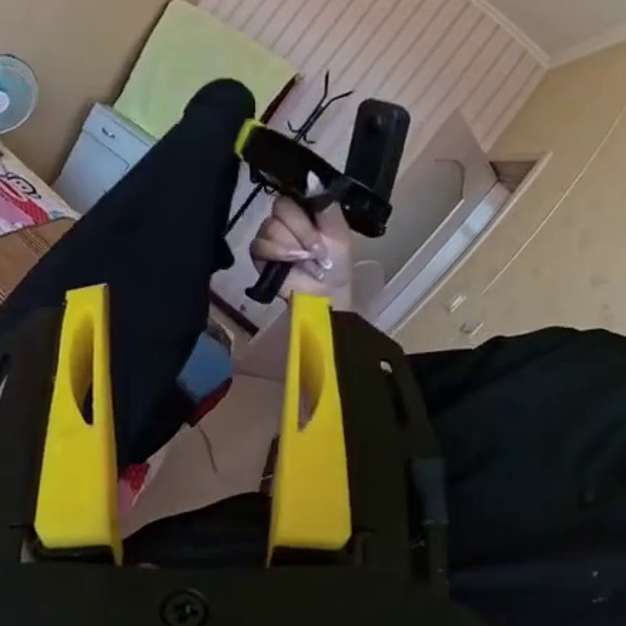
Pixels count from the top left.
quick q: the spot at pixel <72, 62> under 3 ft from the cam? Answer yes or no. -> No.
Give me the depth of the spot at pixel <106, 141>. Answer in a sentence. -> The camera is 7.6 ft from the spot at pixel <106, 141>.
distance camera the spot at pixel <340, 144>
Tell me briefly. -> Depth: 8.8 ft.
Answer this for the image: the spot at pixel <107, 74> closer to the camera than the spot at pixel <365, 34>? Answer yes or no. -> Yes.
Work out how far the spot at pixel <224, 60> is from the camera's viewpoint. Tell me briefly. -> Close to 7.5 ft.
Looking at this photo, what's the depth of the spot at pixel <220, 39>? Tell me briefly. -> Estimated at 7.3 ft.
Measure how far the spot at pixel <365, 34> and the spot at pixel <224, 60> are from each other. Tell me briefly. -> 3.4 ft or so.
